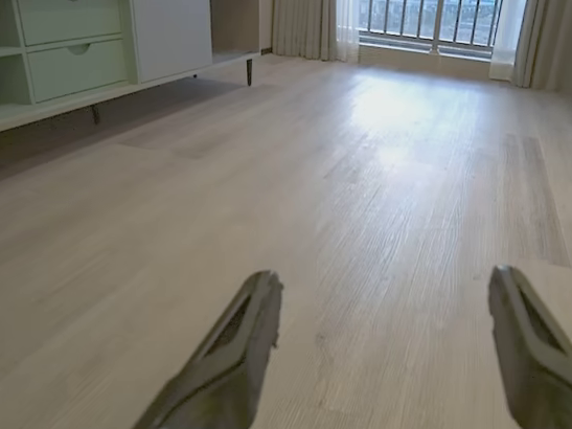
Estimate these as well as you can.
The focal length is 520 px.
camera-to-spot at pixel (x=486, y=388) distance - 2.6ft
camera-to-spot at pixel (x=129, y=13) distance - 5.7ft
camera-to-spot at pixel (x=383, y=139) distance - 6.5ft
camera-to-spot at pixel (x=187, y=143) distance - 6.2ft
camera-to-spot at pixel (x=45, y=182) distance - 5.1ft
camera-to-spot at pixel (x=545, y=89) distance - 10.4ft
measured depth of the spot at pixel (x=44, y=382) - 2.8ft
